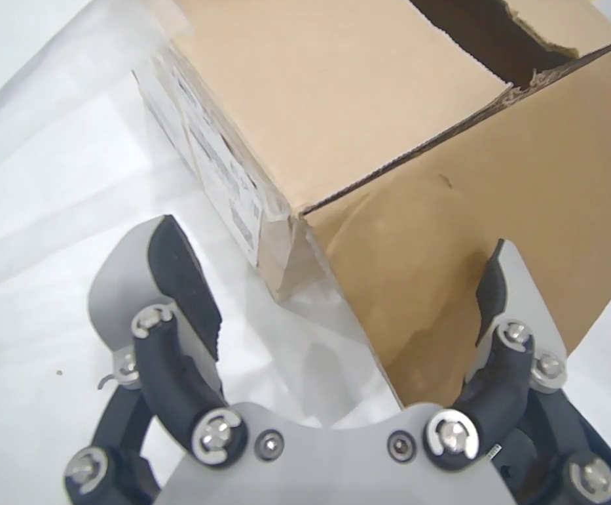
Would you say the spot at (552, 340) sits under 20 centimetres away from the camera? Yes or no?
yes
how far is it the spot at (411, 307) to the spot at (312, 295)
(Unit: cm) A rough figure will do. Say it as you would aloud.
fifteen centimetres
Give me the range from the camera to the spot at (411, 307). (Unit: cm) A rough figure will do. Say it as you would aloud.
eleven centimetres
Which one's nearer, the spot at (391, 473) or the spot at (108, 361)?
the spot at (391, 473)
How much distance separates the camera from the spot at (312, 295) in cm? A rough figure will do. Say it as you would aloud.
twenty-six centimetres
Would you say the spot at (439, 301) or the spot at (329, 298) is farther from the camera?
the spot at (329, 298)
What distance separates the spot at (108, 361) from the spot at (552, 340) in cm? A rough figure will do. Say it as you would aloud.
twenty-five centimetres
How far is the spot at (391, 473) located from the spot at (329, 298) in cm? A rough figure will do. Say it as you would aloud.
twenty centimetres
